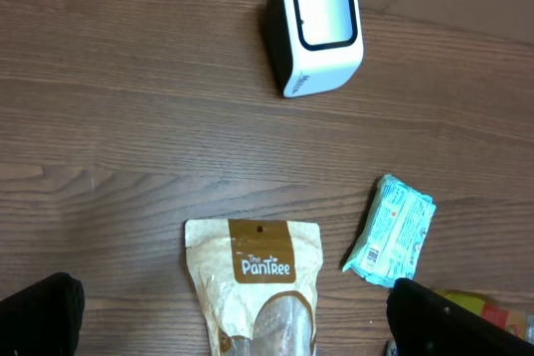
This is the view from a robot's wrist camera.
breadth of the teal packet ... 7.1cm.
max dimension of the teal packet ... 11.8cm.
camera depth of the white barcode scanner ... 33.2cm.
